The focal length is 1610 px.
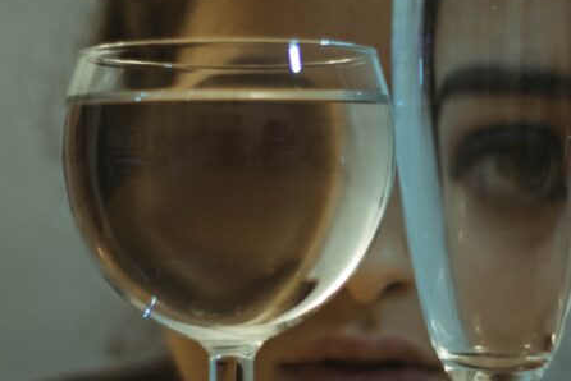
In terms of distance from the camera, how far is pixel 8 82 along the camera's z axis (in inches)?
43.4

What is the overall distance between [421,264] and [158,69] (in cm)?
13

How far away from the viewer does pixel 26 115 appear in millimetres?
1104

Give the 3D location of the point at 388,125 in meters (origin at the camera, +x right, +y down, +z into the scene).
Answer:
(0.04, -0.03, 0.64)

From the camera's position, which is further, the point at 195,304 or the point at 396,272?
the point at 396,272

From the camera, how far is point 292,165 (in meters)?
0.60

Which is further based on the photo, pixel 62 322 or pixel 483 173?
pixel 62 322

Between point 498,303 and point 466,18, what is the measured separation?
11 cm

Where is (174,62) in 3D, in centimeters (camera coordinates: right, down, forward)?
(-4, -5, 62)

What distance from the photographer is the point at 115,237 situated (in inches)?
23.9

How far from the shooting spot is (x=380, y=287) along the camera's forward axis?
1008 mm

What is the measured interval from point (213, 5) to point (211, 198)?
0.52 metres

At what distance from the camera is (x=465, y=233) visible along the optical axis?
0.61 meters

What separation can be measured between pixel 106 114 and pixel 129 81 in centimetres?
2

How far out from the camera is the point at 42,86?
3.61 ft

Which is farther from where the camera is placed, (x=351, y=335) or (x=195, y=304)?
(x=351, y=335)

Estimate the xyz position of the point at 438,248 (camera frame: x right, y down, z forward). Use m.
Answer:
(0.06, 0.02, 0.62)

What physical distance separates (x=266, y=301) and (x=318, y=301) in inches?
1.0

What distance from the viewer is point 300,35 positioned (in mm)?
1061

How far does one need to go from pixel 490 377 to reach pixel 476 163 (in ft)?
0.29

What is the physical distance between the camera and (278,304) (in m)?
0.61
